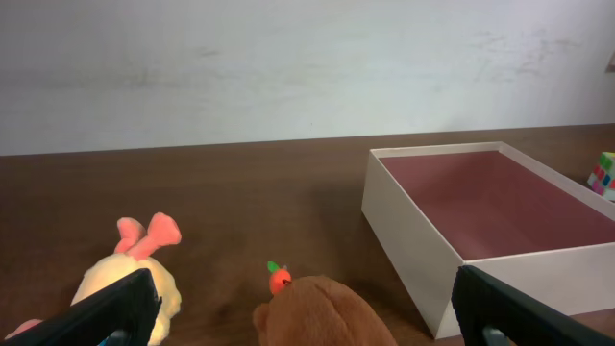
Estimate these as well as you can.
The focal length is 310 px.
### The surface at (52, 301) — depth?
29.2 cm

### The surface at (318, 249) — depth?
36.3 cm

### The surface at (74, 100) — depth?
52.9 cm

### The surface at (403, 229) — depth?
30.7 cm

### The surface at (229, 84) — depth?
56.5 cm

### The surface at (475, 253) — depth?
36.2 cm

